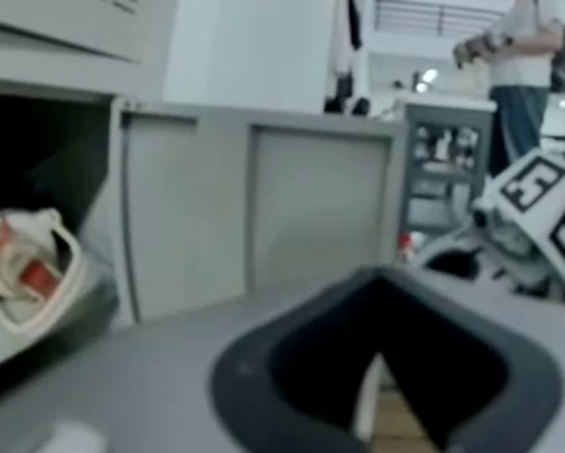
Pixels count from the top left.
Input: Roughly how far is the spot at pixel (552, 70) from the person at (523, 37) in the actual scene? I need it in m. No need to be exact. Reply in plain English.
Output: From the spot at pixel (552, 70) to the person at (523, 37) it is 0.23 m.
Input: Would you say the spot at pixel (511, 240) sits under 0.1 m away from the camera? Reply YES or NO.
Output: NO
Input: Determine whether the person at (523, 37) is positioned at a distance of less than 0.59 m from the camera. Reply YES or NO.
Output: NO
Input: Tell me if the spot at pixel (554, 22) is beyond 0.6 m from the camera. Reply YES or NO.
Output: YES
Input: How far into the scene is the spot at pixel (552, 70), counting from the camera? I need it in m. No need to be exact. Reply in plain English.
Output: Looking through the camera, the spot at pixel (552, 70) is about 0.85 m away.
